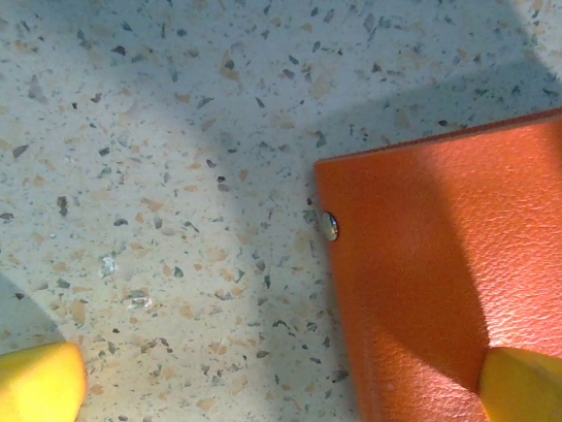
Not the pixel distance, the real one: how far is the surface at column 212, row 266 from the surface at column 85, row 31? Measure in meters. About 0.057m.
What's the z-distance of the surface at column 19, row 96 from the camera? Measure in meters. About 0.083m.
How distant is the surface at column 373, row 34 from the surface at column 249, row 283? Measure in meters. About 0.063m.
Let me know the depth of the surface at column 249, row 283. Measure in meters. About 0.095m.
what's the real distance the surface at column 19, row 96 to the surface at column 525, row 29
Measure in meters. About 0.114m.
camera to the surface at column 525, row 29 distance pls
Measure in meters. About 0.094m.
